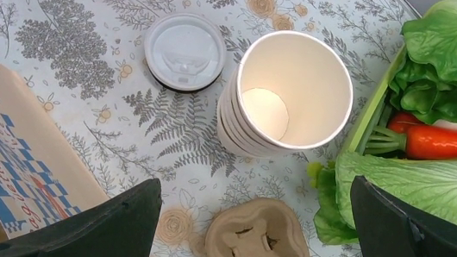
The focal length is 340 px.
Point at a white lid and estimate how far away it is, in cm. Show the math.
Pixel: (184, 47)
Edges: (145, 52), (225, 52)
Span in pixels = 225 − 145 = 80 px
Actual span ≈ 9.1 cm
Depth = focal length × actual span ÷ span in pixels = 340 × 9.1 ÷ 80 = 38.7 cm
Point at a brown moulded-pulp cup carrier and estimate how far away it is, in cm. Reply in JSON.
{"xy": [257, 249], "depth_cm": 39.4}
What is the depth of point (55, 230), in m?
0.088
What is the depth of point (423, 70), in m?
0.363
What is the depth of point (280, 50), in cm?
26.6
